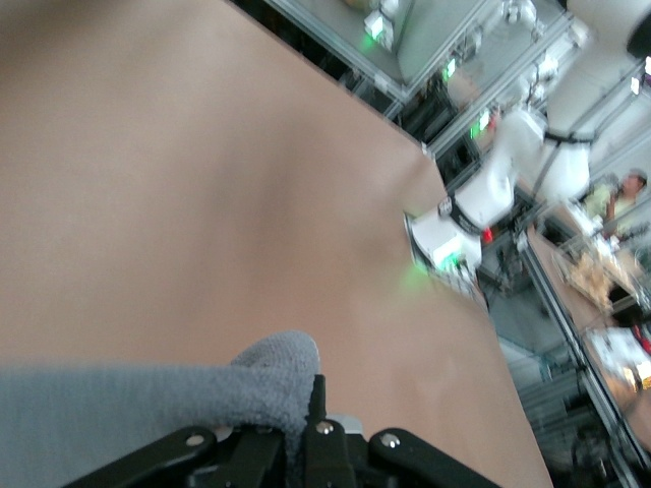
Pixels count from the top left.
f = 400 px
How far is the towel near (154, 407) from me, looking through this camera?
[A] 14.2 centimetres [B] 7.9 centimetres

A

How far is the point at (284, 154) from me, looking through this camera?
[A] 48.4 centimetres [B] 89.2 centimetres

B

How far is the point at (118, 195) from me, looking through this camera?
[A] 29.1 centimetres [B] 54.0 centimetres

B

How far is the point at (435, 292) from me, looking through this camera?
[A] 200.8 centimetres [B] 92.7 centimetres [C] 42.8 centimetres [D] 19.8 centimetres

B

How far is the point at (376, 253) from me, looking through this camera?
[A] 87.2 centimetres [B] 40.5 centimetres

A

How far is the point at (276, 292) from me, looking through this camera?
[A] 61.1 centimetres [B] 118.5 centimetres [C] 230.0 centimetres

A

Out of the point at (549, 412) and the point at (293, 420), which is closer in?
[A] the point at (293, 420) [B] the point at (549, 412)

A

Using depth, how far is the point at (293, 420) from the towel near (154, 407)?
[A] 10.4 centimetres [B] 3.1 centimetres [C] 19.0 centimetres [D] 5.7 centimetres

D

